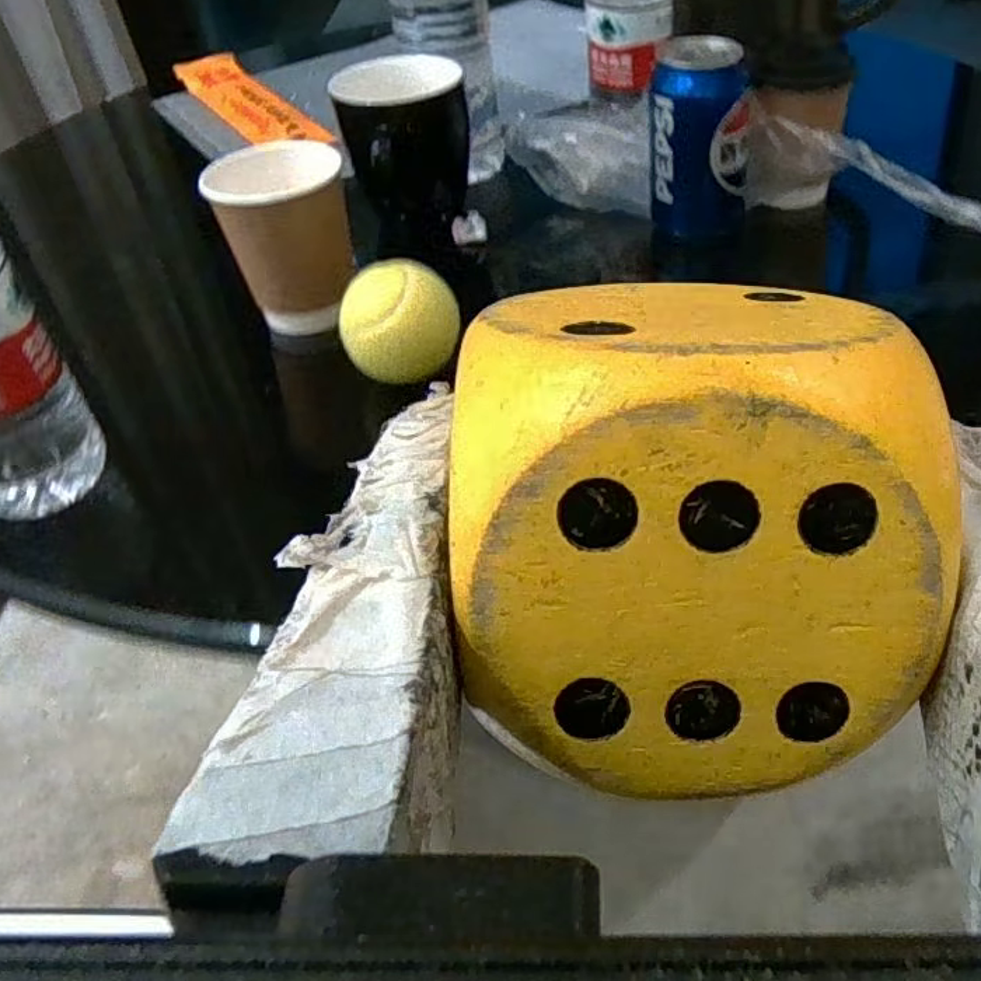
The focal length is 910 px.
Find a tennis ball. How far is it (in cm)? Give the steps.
Position in the image: (398, 306)
Opposite edges: (399, 259), (399, 383)
Apparent size = 383 − 259 = 124 px
True size ≈ 6.6 cm
Distance = focal length × true size / apparent size = 910 × 6.6 / 124 = 48.4 cm
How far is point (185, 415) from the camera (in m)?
0.505
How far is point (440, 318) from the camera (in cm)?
48.7
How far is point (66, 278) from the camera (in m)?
0.632
